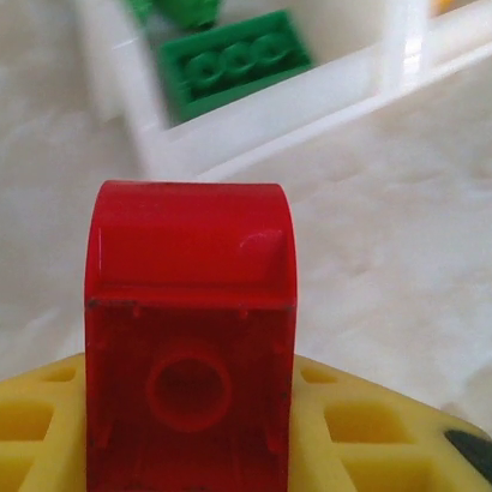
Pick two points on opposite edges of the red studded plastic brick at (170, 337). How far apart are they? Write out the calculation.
Physical size ≈ 3.1 cm
Endpoints: (87, 337), (293, 337)
Apparent size = 293 − 87 = 206 px
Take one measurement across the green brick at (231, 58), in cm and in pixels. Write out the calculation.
Physical size ≈ 6.5 cm
Endpoints: (165, 86), (296, 32)
Apparent size = √((296 − 165)² + (86 − 32)²) = 142 px
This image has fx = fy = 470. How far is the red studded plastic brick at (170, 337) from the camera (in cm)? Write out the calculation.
Distance from the camera = focal length × physical size ÷ apparent size = 470 × 3.1 ÷ 206 = 7.1 cm
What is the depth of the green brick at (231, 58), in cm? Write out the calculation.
Distance from the camera = focal length × physical size ÷ apparent size = 470 × 6.5 ÷ 142 = 21.5 cm
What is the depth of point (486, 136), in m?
0.242
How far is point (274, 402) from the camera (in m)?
0.070
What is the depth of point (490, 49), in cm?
21.4
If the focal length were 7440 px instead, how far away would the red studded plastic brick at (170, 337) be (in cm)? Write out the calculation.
Distance from the camera = focal length × physical size ÷ apparent size = 7440 × 3.1 ÷ 206 = 112.0 cm
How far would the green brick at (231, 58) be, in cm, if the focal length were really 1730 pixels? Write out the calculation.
Distance from the camera = focal length × physical size ÷ apparent size = 1730 × 6.5 ÷ 142 = 79.2 cm
